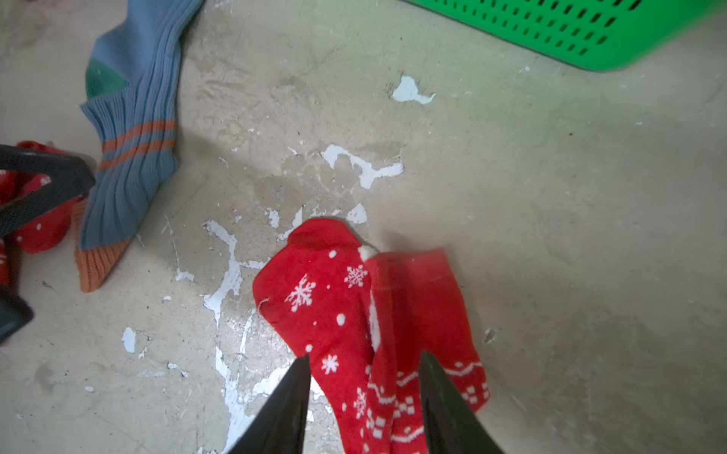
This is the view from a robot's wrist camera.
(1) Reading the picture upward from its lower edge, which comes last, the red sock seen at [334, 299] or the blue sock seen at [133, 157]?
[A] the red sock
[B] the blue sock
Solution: [B] the blue sock
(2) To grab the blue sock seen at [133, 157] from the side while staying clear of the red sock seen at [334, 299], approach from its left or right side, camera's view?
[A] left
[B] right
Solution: [A] left
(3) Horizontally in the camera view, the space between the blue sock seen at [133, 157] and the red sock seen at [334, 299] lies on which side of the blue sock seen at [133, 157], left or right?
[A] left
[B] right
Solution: [B] right
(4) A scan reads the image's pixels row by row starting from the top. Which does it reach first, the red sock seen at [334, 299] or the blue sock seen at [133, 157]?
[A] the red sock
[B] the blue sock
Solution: [B] the blue sock
